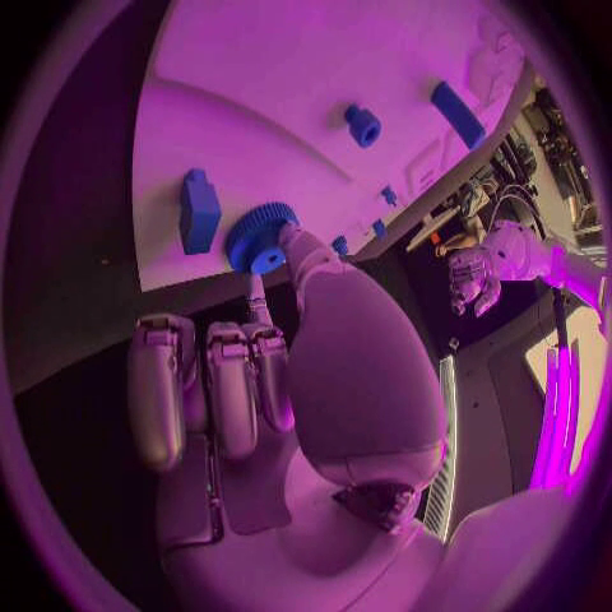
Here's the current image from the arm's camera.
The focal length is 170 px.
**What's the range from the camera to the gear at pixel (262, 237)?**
Depth: 110 mm.

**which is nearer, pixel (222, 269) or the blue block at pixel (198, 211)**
The closer one is the blue block at pixel (198, 211).

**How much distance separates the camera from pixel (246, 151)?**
About 63 mm.

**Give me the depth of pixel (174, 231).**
The camera is 77 mm from pixel (174, 231).

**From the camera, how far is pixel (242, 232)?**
It's roughly 101 mm from the lens.

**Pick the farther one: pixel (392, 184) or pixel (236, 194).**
Probably pixel (392, 184).

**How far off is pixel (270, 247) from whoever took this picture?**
It's roughly 113 mm from the lens.

